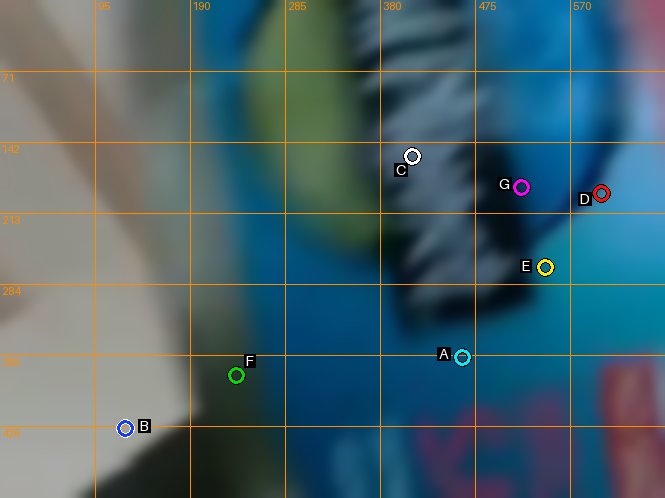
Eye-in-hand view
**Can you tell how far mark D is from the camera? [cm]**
6 cm

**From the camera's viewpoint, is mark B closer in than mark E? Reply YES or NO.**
NO

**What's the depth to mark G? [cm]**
6 cm

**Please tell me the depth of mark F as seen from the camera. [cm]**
6 cm

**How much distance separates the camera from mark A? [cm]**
6 cm

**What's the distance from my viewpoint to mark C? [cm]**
6 cm

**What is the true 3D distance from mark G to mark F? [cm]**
2 cm

